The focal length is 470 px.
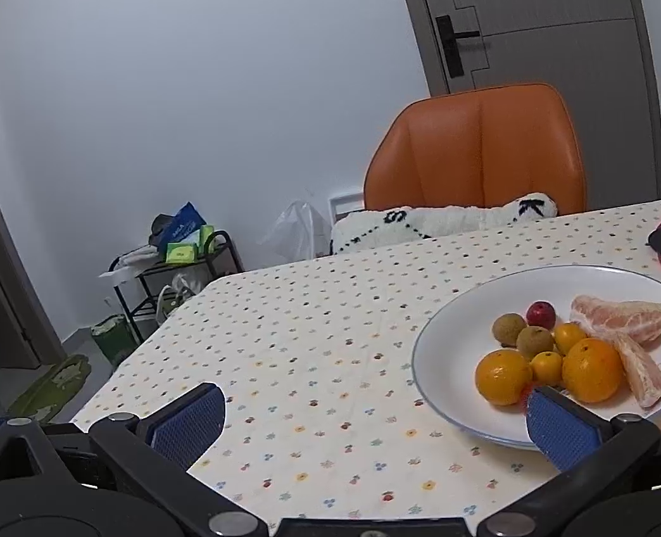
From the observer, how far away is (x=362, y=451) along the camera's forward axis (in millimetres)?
307

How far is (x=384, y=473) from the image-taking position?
0.924 ft

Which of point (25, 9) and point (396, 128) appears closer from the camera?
point (396, 128)

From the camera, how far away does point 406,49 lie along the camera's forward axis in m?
1.63

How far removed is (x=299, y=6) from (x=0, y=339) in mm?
2809

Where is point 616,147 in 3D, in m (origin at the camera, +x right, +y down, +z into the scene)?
(1.093, -0.478, 1.545)

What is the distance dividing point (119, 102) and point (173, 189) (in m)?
0.52

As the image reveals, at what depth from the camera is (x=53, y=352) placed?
254.7 cm

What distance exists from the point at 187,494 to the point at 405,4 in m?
1.82

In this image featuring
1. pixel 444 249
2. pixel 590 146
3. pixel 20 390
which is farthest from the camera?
pixel 20 390

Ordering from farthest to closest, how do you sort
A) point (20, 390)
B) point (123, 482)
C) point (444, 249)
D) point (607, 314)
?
1. point (20, 390)
2. point (444, 249)
3. point (607, 314)
4. point (123, 482)

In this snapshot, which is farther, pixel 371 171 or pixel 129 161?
pixel 129 161

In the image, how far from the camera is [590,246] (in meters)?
0.46

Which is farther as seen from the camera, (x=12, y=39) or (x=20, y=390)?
(x=20, y=390)

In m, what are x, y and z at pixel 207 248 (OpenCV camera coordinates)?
(-0.524, -0.086, 1.978)

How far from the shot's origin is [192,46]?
1824 millimetres

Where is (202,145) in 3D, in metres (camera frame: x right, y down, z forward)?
(-0.575, -0.544, 2.005)

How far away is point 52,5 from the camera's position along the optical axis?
1877mm

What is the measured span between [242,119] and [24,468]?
197.8 cm

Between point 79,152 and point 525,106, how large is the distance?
2216 mm

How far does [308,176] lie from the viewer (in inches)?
76.51

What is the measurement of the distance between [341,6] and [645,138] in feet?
4.23

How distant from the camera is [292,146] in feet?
6.25
